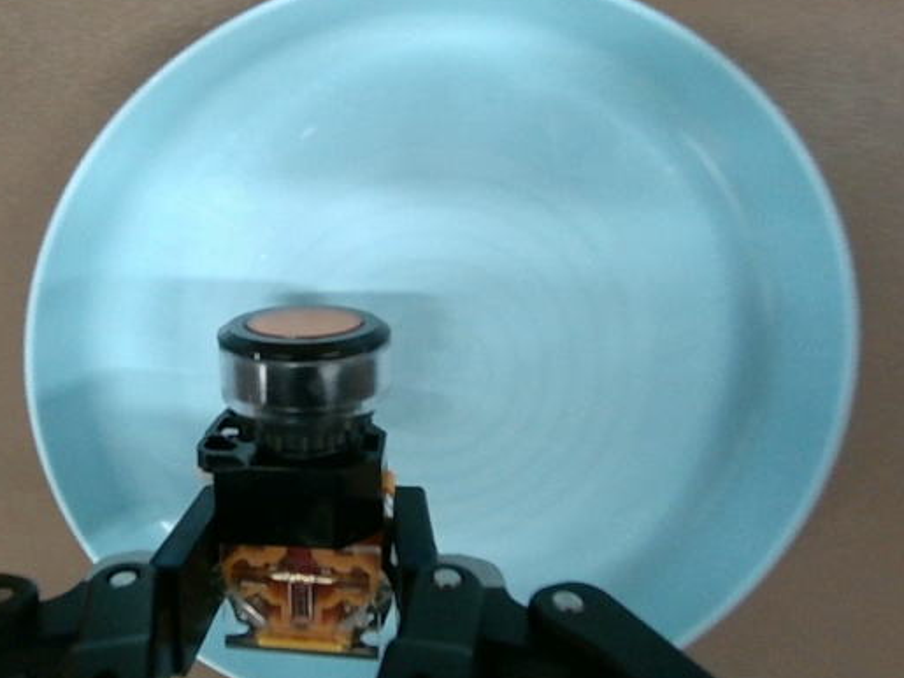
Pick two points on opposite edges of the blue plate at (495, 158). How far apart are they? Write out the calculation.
Actual size ≈ 17.8 cm
Edges: (51, 225), (856, 342)
Size in pixels = √((856 − 51)² + (342 − 225)²) = 813 px
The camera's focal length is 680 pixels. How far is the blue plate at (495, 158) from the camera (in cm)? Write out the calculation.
Distance from the camera = focal length × actual size / size in pixels = 680 × 17.8 / 813 = 14.9 cm
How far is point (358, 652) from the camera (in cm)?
13.6
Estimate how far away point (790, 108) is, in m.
0.157
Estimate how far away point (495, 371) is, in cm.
16.9
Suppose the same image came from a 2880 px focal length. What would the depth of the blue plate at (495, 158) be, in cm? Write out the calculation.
Distance from the camera = focal length × actual size / size in pixels = 2880 × 17.8 / 813 = 63.1 cm
